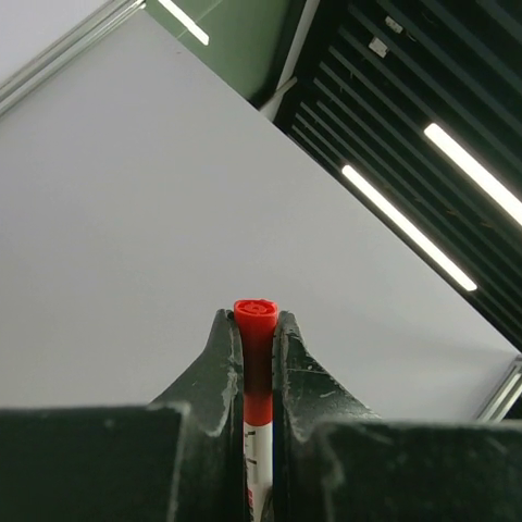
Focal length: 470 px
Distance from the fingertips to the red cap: 2 cm.
